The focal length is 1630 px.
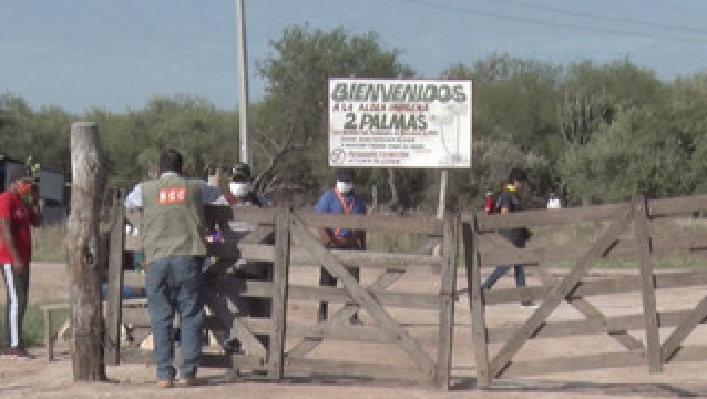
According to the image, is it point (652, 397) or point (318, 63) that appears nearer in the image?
point (652, 397)

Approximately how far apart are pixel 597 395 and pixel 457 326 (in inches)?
225

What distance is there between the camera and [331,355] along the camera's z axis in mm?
15432

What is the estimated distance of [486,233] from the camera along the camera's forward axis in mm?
13395

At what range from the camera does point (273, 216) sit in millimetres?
13311

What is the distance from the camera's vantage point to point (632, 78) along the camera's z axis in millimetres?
75088

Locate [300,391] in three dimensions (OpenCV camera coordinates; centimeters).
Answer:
(-42, 153, 1305)

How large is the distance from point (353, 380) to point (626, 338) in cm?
231

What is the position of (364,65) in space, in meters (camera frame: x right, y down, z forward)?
(0.46, -5.49, 66.99)

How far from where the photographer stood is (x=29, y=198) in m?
15.6

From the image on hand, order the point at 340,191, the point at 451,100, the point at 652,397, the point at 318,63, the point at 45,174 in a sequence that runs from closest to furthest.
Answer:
1. the point at 652,397
2. the point at 340,191
3. the point at 451,100
4. the point at 45,174
5. the point at 318,63

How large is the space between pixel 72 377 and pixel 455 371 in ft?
10.8

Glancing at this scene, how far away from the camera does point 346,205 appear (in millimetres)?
17030

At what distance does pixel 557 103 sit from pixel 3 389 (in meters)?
61.4

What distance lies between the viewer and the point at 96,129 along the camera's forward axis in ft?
43.5

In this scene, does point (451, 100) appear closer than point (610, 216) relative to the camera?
No

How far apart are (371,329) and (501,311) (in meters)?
7.84

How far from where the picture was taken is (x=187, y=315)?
42.7 feet

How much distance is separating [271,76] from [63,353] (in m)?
51.6

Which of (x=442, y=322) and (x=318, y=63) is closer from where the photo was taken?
(x=442, y=322)

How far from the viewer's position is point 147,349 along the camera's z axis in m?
14.2

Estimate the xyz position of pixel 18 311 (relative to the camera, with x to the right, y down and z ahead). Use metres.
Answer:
(-3.14, 1.05, 15.50)

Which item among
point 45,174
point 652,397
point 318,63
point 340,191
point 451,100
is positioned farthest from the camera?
point 318,63
